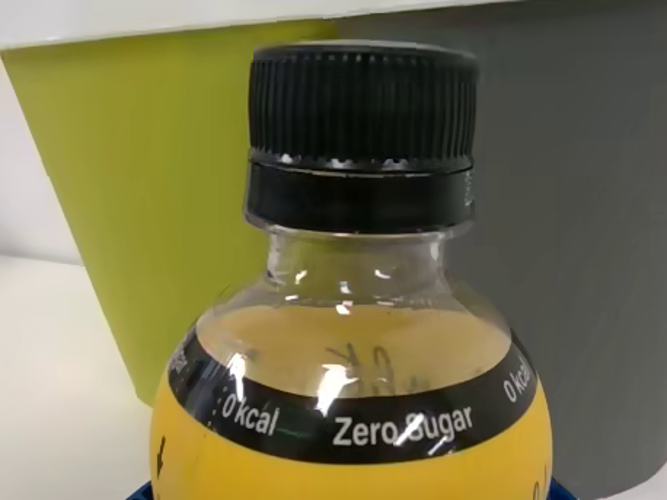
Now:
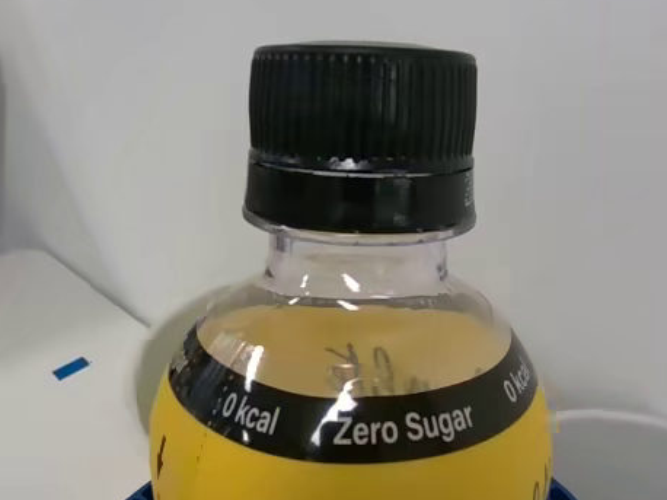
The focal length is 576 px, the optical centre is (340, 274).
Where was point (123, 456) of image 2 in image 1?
[28, 335]
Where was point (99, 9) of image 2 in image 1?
out of view
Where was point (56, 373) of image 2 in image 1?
out of view
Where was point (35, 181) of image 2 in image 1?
out of view
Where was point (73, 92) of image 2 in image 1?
out of view
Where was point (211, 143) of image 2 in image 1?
out of view
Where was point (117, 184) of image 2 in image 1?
out of view
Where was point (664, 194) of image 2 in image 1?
out of view
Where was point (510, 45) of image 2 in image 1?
out of view
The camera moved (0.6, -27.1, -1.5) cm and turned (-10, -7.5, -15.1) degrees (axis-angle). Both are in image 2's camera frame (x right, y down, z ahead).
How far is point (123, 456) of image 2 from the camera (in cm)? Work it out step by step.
In image 1: (28, 335)
Lens distortion: small
Without the rotation = (28, 335) rotated by (10, 7.5, 15.1) degrees = (125, 165)
Parallax in y = 165 - 456 = -291 px
Pixels from centre = 165 - 274 = -109 px
Depth = (focal length * move down - pixels from centre * move ahead) / parallax = (576 * (-27.1) - (-109) * (-1.5)) / (-291) = (-15609.6 - 163.5) / (-291) = -15773.1 / (-291) = 54.2 cm
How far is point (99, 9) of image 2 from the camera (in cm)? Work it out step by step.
In image 1: out of view, so can't triangulate
Estimated depth: about 48.3 cm
